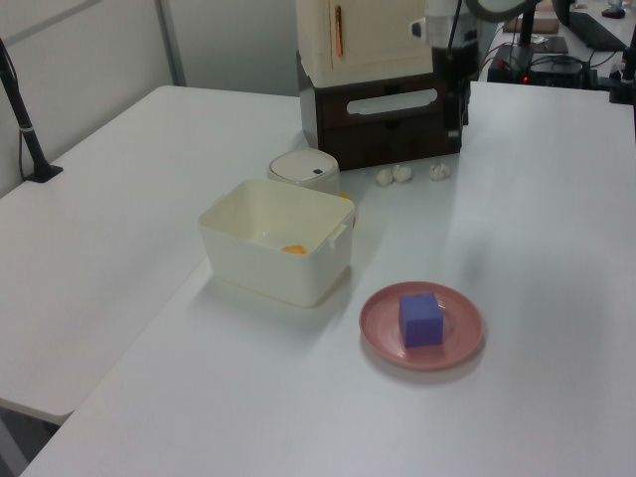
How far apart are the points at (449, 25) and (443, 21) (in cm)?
1.1
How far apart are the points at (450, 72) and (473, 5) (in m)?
0.155
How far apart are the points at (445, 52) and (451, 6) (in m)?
0.085
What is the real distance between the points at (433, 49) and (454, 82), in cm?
6.8
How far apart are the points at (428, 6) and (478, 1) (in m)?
0.137
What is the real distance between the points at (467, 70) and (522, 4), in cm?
17.6
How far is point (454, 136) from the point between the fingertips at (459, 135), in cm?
6.1
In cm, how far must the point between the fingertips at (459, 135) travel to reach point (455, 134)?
6.3
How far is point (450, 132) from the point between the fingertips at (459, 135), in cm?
6.5
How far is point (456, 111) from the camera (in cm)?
98.0
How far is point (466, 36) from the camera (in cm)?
94.2
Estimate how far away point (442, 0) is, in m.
0.919
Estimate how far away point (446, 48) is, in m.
0.967
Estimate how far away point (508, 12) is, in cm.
81.9
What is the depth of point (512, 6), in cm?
81.1
